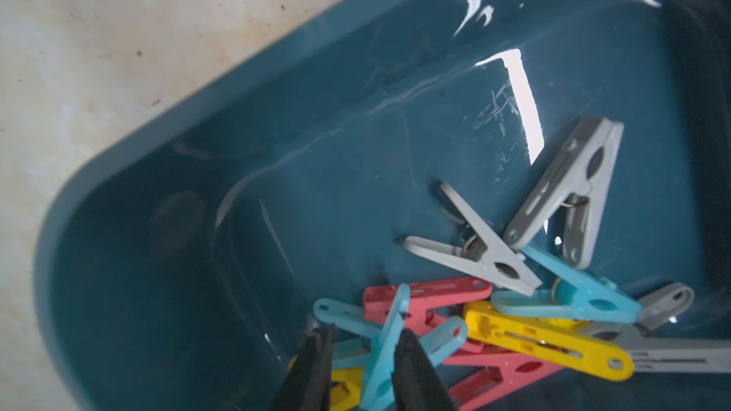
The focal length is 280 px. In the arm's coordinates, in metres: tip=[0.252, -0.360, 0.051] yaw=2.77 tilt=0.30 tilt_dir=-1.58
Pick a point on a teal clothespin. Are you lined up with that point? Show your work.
Teal clothespin: pixel (390, 328)
Spot straight below the gripper: (361, 277)
Gap right in the picture ~ 0.013 m
Gap up in the picture ~ -0.005 m
Picture right, in the arm's axes = (cos(yaw), sin(yaw)) = (cos(2.77), sin(2.77)) = (-0.932, 0.363)
Picture up, in the arm's axes = (-sin(yaw), cos(yaw)) = (-0.363, -0.932)
Move = gap right * picture right + gap up * picture up = 0.013 * (-0.932, 0.363) + (-0.005) * (-0.363, -0.932) = (-0.010, 0.009) m
New position = tip + move = (0.252, -0.360) + (-0.010, 0.009) = (0.242, -0.351) m
Distance to move = sqrt((-0.010)**2 + 0.009**2) = 0.013 m
Lined up (within 0.02 m)? 0.013 < 0.02, so yes
